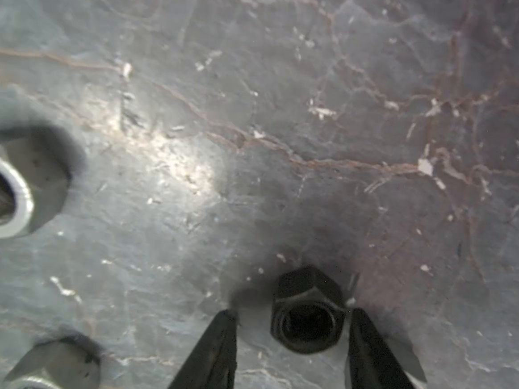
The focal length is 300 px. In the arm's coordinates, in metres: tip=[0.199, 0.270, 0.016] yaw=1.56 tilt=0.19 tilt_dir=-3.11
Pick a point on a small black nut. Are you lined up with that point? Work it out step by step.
Small black nut: at (307, 322)
Going straight down, the gripper lands at: (288, 332)
Offset right in the image ≈ 0.005 m
Offset up in the image ≈ 0.005 m
Image right, in the arm's axes = (cos(yaw), sin(yaw)) = (cos(1.56), sin(1.56)) = (0.011, 1.000)
Image up, in the arm's axes = (-sin(yaw), cos(yaw)) = (-1.000, 0.011)
Move = offset right × image right + offset up × image up = 0.005 × (0.011, 1.000) + 0.005 × (-1.000, 0.011) = (-0.005, 0.005) m
Goal = tip + move = (0.199, 0.270) + (-0.005, 0.005) = (0.194, 0.275) m
Distance to move = √((-0.005)² + 0.005²) = 0.007 m
Lined up (within 0.02 m)? 0.007 < 0.02, so yes
